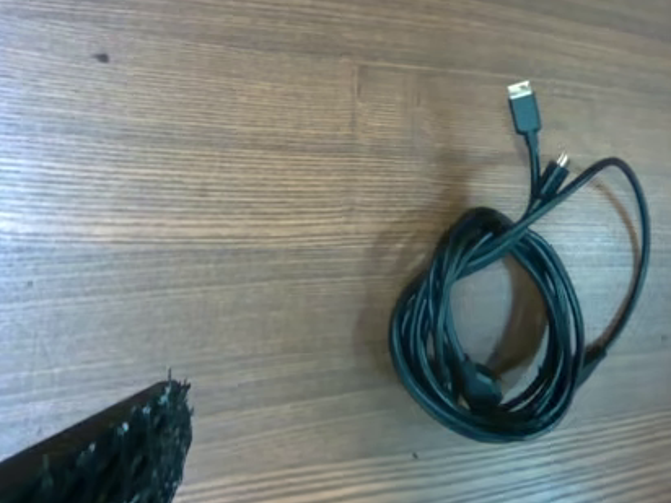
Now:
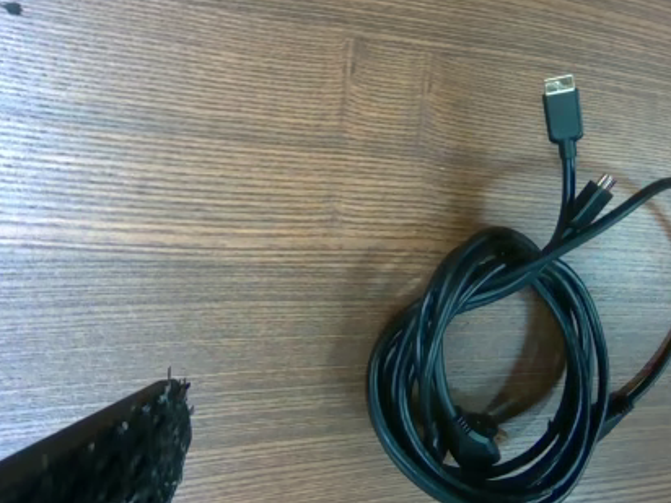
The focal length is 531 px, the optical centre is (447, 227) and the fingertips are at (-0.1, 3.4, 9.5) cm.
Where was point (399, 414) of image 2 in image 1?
[419, 362]
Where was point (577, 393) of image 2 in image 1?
[559, 340]
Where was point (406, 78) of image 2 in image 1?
[399, 95]
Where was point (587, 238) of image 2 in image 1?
[552, 206]
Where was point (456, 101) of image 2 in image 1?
[440, 111]
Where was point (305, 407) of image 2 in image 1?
[340, 367]
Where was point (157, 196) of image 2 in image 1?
[215, 197]
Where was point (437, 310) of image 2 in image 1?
[443, 273]
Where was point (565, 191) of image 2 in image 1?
[532, 172]
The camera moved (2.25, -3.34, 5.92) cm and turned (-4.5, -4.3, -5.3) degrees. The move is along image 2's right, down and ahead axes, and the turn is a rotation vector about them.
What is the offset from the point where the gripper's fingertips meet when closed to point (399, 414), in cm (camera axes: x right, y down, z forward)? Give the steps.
Same point in image 1: (419, 362)
Lens distortion: small
With the camera's turn undone = (419, 362) rotated by (4.5, 4.3, 5.3) degrees = (449, 317)
Shift in y = 317 - 414 = -97 px
Pixels from centre = 317 - 227 = 90 px
Depth = (focal length * move down - pixels from centre * move ahead) / shift = (531 * (-3.34) - 90 * 5.92) / (-97) = (-1773.54 - 532.8) / (-97) = -2306.34 / (-97) = 23.8 cm
Right of the camera = (x - centre x) * depth / focal length = (399 - 447) * 23.8 / 531 = -2.2 cm
Down from the camera = (y - centre y) * depth / focal length = (414 - 227) * 23.8 / 531 = 8.4 cm
From the fingertips = (right, down, depth) - fingertips = (-2.2, 8.4, 23.8) - (-0.1, 3.4, 9.5) = (-2.1, 5.0, 14.3) cm
Between the fingers? no
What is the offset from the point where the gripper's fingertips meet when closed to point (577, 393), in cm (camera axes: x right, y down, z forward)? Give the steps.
Same point in image 1: (559, 340)
Lens distortion: small
With the camera's turn undone = (559, 340) rotated by (4.5, 4.3, 5.3) degrees = (590, 310)
Shift in y = 310 - 393 = -83 px
Pixels from centre = 310 - 227 = 83 px
Depth = (focal length * move down - pixels from centre * move ahead) / shift = (531 * (-3.34) - 83 * 5.92) / (-83) = (-1773.54 - 491.36) / (-83) = -2264.9 / (-83) = 27.3 cm
Right of the camera = (x - centre x) * depth / focal length = (577 - 447) * 27.3 / 531 = 6.7 cm
Down from the camera = (y - centre y) * depth / focal length = (393 - 227) * 27.3 / 531 = 8.5 cm
From the fingertips = (right, down, depth) - fingertips = (6.7, 8.5, 27.3) - (-0.1, 3.4, 9.5) = (6.8, 5.1, 17.8) cm
Between the fingers? no
